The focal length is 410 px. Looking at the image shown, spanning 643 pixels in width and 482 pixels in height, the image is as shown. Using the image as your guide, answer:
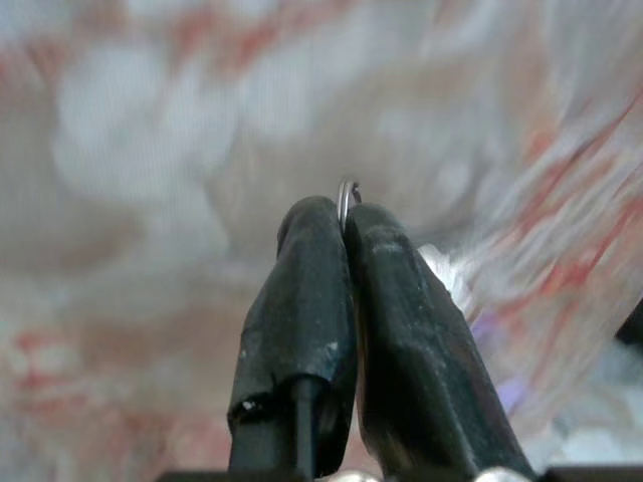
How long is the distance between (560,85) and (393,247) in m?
0.186

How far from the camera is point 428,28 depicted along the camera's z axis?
0.152m

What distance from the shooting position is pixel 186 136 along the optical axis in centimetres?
13.4

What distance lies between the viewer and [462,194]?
0.210 meters

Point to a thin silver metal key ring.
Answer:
(348, 194)

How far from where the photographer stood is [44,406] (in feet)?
0.543

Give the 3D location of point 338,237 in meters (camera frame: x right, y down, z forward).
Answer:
(0.004, 0.000, 0.076)

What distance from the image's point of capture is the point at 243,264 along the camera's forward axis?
17.1cm

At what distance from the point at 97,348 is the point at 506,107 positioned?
0.209 m

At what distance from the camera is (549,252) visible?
0.287 m

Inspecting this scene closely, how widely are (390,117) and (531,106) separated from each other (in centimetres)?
8.5

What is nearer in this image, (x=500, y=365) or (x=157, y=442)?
(x=157, y=442)

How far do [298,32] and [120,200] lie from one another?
3.19 inches

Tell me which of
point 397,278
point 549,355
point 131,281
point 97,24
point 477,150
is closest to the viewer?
point 397,278

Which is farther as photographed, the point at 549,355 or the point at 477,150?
the point at 549,355

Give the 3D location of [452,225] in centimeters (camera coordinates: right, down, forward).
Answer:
(7.3, -0.6, 21.9)

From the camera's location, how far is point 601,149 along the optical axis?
247 millimetres

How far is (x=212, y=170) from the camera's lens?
0.144 m
